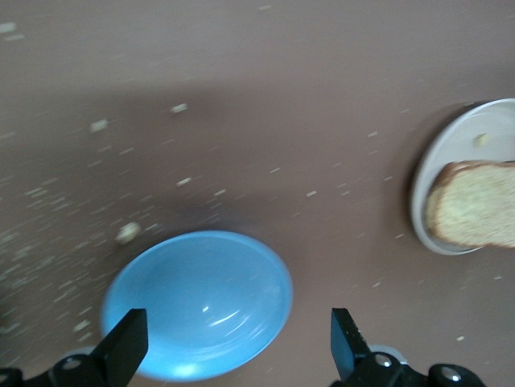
To be level with the blue plate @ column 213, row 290, the gripper must still advance 7.3 inches.
Horizontally, the blue plate is offset from the gripper to the left.
